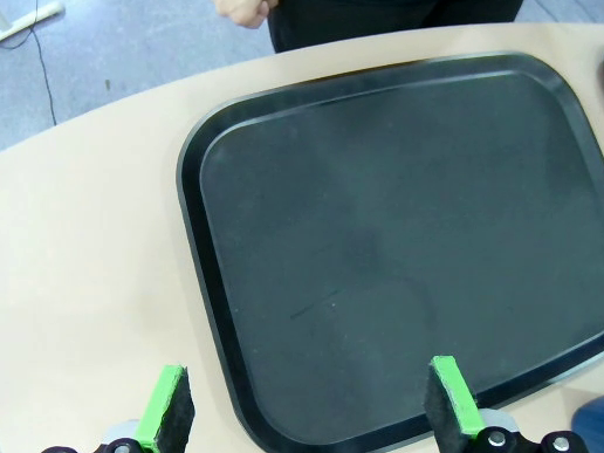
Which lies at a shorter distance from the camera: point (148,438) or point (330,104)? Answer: Point (148,438).
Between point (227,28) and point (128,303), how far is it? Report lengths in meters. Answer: 1.257 m.
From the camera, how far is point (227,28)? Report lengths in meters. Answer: 1.304 m.
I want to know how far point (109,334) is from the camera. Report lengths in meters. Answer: 0.274 m.
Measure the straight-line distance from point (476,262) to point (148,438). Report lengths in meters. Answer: 0.257 m.
